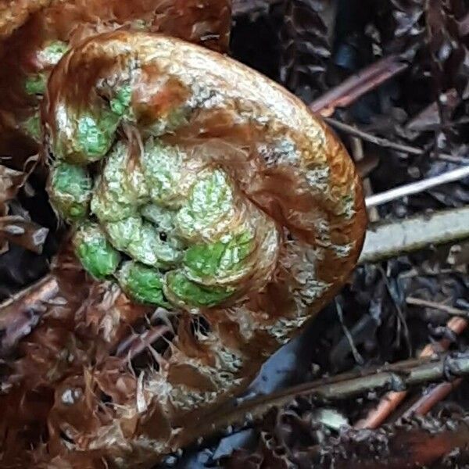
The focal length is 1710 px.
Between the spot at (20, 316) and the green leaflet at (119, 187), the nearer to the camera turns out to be the green leaflet at (119, 187).
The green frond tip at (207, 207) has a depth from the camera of two hundred forty millimetres.
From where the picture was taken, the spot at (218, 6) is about two hundred eighty-four millimetres away.
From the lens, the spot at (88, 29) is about two hundred seventy-seven millimetres away.
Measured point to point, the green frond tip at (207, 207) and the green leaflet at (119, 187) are fourteen millimetres apart.
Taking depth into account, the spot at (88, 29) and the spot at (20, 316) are sixty-one millimetres apart.
